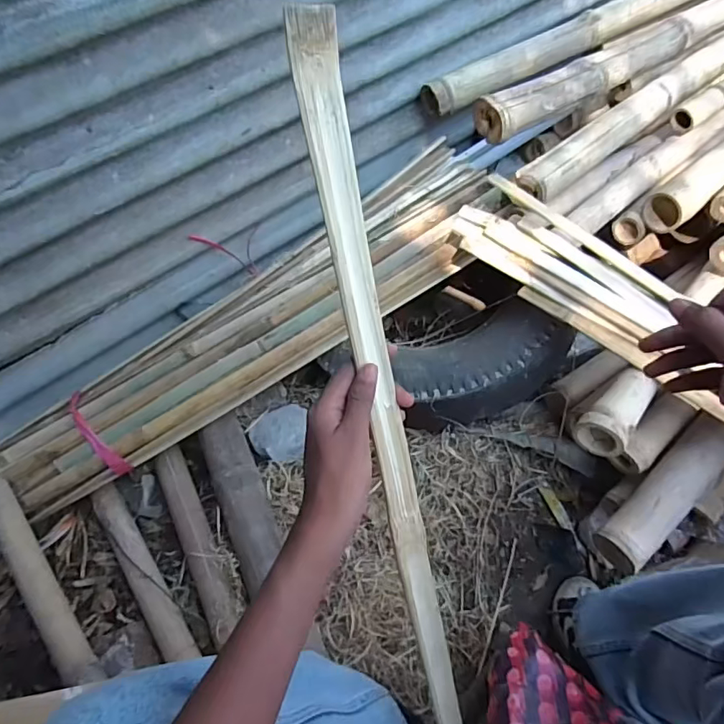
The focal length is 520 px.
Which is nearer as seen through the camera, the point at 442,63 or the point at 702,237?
the point at 702,237

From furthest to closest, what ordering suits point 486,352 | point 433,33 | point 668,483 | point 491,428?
point 433,33, point 491,428, point 486,352, point 668,483

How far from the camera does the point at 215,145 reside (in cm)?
93.0

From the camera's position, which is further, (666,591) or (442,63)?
(442,63)

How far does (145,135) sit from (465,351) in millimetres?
623

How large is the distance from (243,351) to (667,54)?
1020 mm

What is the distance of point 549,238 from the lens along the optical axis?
0.805m

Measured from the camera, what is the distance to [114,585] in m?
0.868

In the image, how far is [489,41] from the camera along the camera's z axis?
1128 mm

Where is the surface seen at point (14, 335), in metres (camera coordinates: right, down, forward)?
(-0.594, -0.045, 0.913)

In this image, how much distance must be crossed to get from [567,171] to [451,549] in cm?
65.9

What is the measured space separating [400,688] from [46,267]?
86.1 cm

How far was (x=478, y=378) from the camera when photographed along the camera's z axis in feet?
2.759

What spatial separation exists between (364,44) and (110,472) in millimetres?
898

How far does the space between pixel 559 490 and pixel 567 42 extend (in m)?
0.939

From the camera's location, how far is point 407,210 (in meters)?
0.962

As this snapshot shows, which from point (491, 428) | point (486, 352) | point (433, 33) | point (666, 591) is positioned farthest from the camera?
point (433, 33)

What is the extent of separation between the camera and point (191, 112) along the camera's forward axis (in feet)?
2.894

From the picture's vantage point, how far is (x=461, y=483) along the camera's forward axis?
2.940 feet

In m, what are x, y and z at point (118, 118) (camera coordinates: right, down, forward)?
(-0.375, -0.374, 0.825)

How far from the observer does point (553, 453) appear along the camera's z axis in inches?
35.50

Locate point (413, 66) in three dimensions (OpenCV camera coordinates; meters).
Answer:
(0.105, -0.593, 1.059)

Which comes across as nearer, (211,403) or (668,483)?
(668,483)
